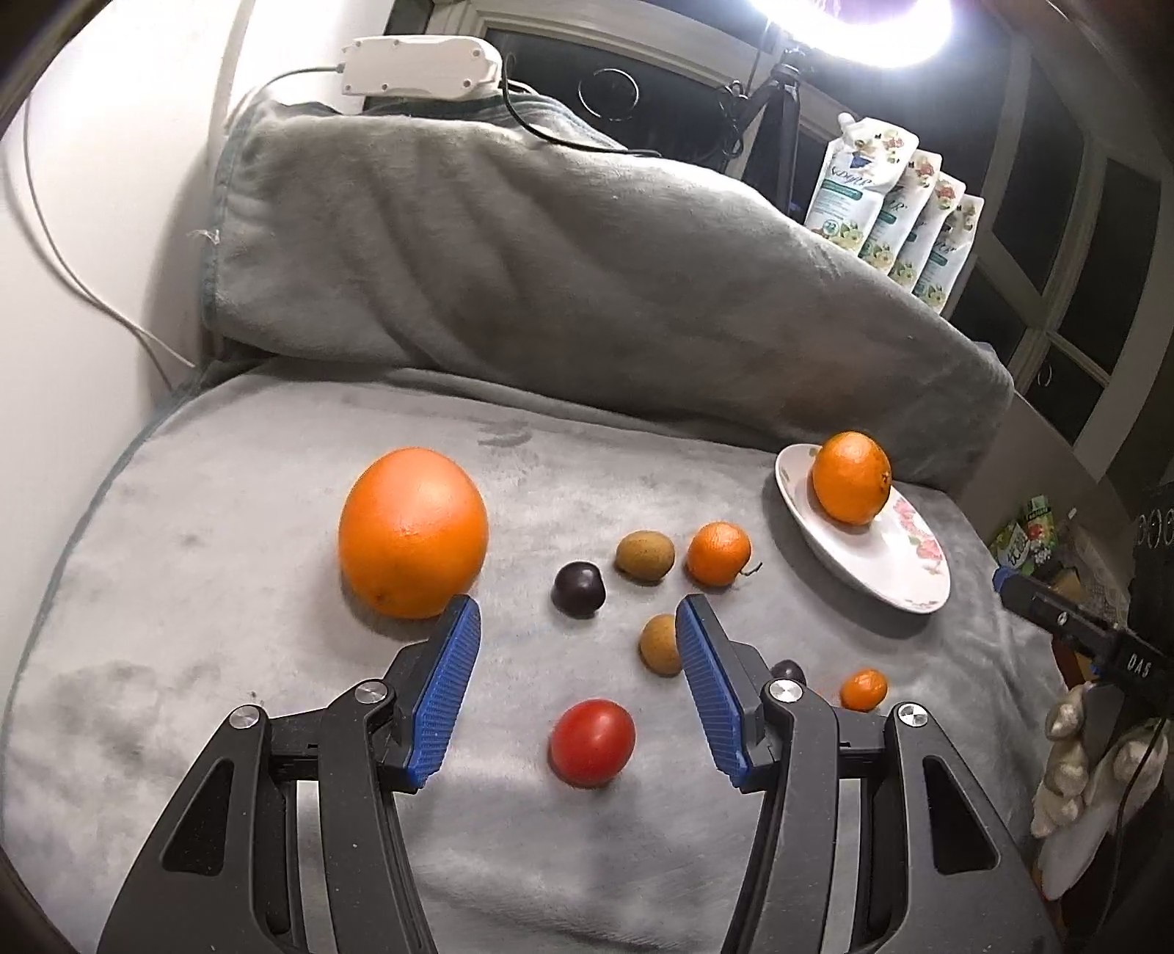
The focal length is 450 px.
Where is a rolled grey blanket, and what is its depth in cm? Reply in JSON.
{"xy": [557, 257], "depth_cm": 25.8}
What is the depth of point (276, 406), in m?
0.252
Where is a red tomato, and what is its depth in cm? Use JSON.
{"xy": [593, 742], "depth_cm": 13.9}
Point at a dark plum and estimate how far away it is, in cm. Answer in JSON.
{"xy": [579, 587], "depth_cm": 20.2}
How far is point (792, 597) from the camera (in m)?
0.253
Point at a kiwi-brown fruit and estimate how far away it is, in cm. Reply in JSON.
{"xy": [644, 555], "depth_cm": 22.4}
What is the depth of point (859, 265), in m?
0.283
